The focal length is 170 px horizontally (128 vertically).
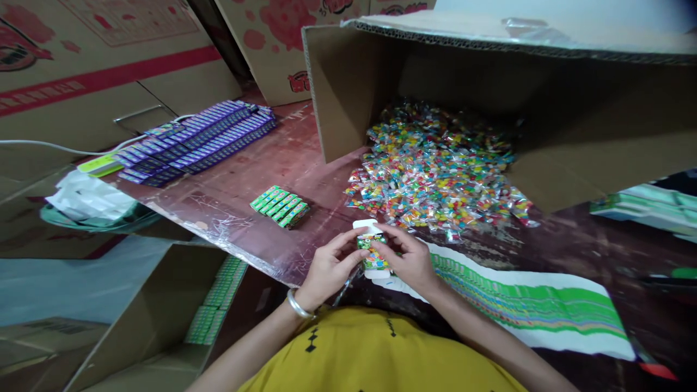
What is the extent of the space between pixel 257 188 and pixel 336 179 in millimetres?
226

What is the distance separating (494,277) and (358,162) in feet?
1.597

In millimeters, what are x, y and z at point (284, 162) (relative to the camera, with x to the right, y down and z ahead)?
(-213, -134, 538)

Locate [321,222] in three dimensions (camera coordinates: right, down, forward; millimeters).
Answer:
(-76, 93, 426)

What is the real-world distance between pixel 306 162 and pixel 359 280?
444 mm

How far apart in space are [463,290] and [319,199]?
1.324 ft

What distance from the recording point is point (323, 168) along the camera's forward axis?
1.729 ft

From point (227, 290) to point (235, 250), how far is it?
0.802 m

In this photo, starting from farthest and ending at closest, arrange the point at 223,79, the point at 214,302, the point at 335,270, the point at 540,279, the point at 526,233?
the point at 214,302 → the point at 223,79 → the point at 526,233 → the point at 540,279 → the point at 335,270

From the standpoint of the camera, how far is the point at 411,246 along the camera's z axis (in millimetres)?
257

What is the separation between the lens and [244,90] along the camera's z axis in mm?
779

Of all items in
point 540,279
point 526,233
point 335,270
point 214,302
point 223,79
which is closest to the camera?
point 335,270

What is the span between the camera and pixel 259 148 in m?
0.574

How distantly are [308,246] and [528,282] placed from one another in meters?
0.446

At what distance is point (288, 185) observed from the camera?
488mm

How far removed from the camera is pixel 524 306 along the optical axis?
0.304 meters

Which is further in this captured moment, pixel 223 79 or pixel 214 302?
pixel 214 302

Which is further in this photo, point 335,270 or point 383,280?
point 383,280

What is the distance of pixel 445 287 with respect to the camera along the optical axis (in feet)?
0.861

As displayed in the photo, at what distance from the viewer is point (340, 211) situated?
1.452 feet

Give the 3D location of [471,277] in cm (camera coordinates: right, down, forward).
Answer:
(23.7, 21.7, 34.0)

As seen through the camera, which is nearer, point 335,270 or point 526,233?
point 335,270

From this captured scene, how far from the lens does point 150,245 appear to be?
3.661ft
